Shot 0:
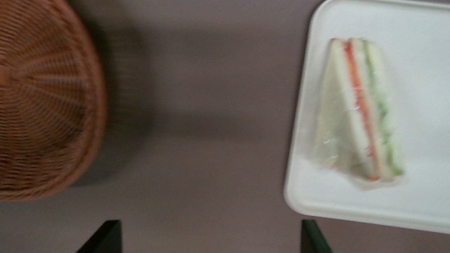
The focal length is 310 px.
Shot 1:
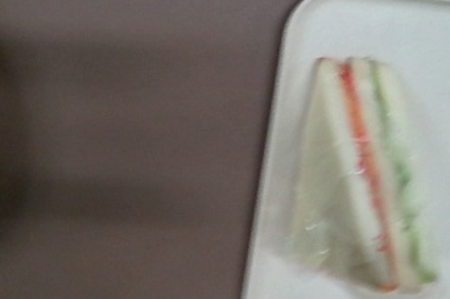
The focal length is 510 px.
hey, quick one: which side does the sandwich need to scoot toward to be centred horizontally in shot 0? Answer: left
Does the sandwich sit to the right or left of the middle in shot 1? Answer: right
